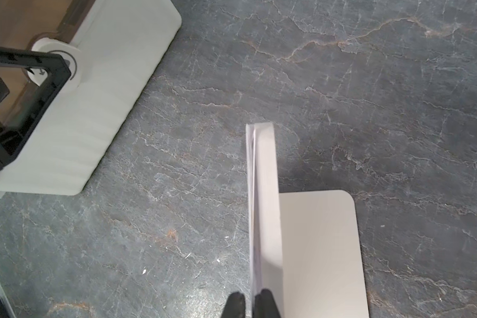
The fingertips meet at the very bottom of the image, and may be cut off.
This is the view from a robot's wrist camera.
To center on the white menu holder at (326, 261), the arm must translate right.
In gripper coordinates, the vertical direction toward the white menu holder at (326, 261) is down.
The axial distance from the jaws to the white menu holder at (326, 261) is 0.15 m.
